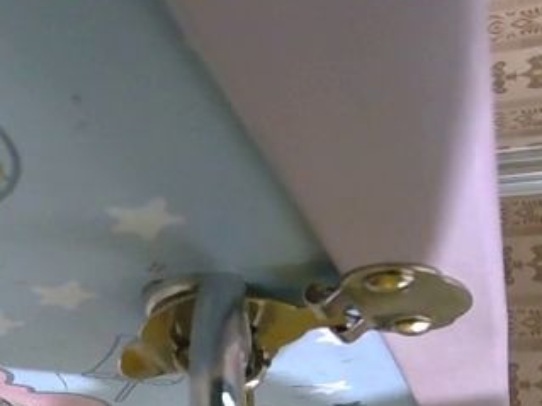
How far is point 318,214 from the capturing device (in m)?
0.065

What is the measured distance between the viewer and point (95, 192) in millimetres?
62

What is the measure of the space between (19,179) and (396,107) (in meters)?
0.034

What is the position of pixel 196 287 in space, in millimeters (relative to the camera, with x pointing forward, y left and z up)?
(76, 9, -10)

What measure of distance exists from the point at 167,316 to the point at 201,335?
0.042 ft

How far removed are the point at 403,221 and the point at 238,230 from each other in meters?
0.016

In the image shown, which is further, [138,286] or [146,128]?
[138,286]

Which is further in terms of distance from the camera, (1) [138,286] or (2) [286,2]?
(1) [138,286]

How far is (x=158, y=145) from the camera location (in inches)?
2.23

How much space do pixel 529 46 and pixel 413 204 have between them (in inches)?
26.01

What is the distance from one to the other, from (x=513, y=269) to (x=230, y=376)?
75.4 centimetres

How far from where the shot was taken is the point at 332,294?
7.6 centimetres

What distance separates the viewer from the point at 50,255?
2.84 inches

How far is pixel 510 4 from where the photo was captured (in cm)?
62.3

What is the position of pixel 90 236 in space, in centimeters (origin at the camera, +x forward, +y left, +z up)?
(6.9, 1.9, -0.4)

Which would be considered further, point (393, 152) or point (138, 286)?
point (138, 286)

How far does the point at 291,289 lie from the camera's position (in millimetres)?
78

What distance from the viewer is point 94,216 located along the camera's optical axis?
0.216 feet

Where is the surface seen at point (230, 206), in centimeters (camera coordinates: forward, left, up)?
(6.4, 0.4, 0.0)

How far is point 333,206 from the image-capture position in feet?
0.211
